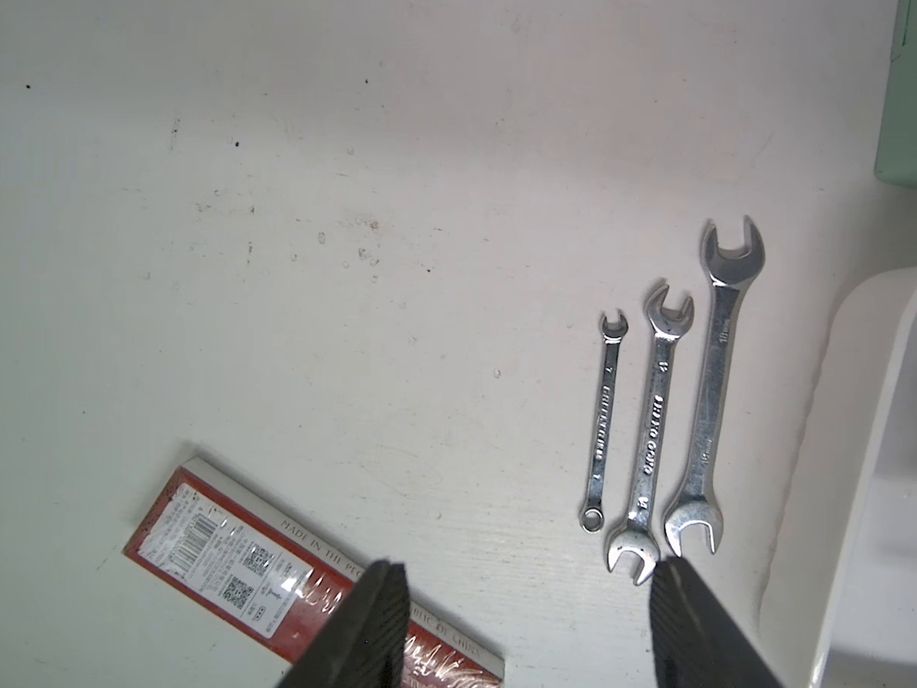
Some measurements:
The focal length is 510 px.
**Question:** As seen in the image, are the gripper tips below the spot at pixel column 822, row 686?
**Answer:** No.

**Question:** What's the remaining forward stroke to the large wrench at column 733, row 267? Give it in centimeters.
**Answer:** The large wrench at column 733, row 267: 19.8 centimetres.

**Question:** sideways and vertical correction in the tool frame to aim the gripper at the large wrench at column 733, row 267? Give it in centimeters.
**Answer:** Shift 11.0 centimetres to the right and 3.0 centimetres down.

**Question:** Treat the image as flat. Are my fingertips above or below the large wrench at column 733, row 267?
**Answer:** The fingertips appear below the large wrench at column 733, row 267 in the image.

